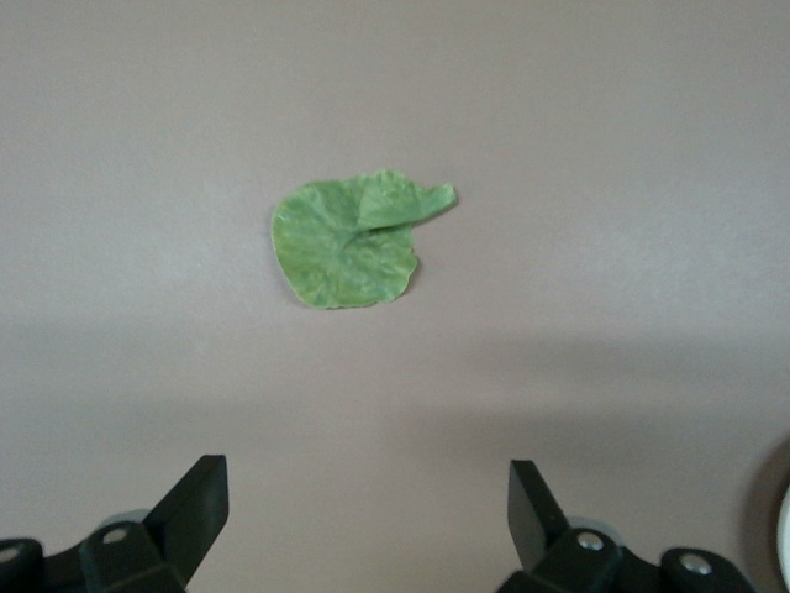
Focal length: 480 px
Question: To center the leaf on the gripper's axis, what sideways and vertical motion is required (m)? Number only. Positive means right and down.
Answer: [-0.027, -0.091]

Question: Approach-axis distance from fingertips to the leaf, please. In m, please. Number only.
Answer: 0.222

